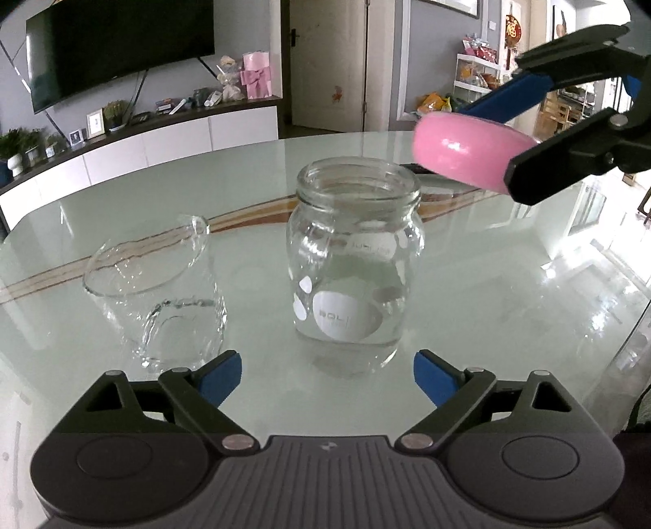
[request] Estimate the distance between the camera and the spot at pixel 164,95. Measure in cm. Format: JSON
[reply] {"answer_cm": 184}
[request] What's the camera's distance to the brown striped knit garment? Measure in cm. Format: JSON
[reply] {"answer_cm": null}
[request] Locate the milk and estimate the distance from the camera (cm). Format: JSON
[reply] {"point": null, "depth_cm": null}
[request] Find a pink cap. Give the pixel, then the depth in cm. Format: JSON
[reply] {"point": [468, 153], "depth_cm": 13}
